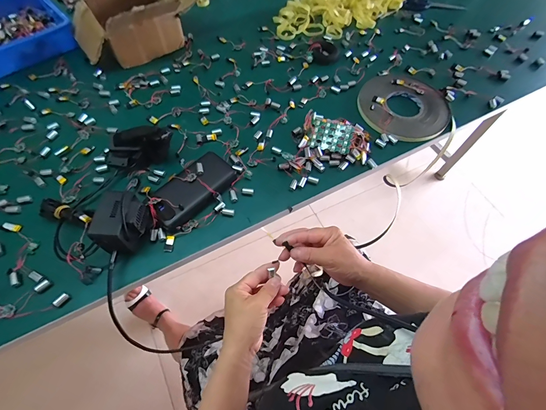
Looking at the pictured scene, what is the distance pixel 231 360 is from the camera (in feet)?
1.087

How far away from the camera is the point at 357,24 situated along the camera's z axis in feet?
2.552

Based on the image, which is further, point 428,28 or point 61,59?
point 428,28

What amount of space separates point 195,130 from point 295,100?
223 millimetres

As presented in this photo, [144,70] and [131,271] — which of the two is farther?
[144,70]

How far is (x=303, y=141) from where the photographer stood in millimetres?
554

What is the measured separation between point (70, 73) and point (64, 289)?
484 mm

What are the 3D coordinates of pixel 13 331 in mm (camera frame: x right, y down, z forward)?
(-354, 173, 402)

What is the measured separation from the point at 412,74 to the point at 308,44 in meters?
0.258

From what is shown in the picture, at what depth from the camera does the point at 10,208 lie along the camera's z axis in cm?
49.0

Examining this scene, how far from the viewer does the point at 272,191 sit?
0.530 meters

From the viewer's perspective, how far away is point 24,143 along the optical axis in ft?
1.821

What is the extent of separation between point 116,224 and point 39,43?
0.528m

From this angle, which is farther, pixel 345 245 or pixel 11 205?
pixel 11 205

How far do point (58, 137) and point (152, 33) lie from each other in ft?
0.980

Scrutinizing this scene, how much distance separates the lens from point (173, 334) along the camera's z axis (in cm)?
88.3

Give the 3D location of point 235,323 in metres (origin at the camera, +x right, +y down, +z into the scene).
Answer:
(-0.045, 0.141, 0.350)

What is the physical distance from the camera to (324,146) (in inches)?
21.86

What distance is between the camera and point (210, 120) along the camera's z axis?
0.608 meters

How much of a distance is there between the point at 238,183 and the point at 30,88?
0.512 metres

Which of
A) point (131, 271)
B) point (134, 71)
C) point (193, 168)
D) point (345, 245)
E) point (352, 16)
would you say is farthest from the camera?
point (352, 16)

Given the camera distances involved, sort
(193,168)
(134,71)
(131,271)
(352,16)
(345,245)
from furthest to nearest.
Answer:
(352,16) > (134,71) > (193,168) > (131,271) > (345,245)

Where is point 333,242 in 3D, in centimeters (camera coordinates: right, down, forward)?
(8.1, 5.1, 39.8)
